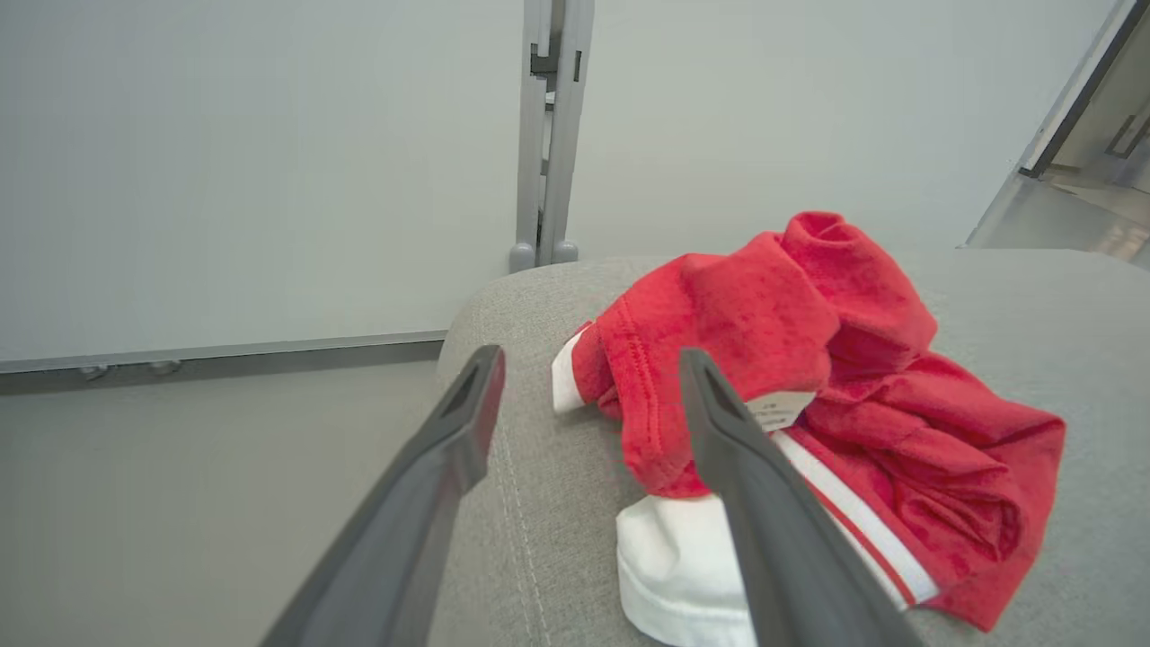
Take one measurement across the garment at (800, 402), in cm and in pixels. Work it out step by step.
Physical size: about 20.1 cm
Opposite edges: (654, 271), (1013, 592)
Apparent size = sqrt((1013 - 654)^2 + (592 - 271)^2) = 482 px
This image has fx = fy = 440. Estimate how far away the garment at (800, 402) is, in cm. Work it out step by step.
Distance from the camera = focal length * physical size / apparent size = 440 * 20.1 / 482 = 18.3 cm
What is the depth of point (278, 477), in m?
0.576
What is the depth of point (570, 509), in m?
0.224
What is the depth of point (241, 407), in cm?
65.4
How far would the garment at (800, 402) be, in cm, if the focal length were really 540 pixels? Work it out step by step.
Distance from the camera = focal length * physical size / apparent size = 540 * 20.1 / 482 = 22.5 cm
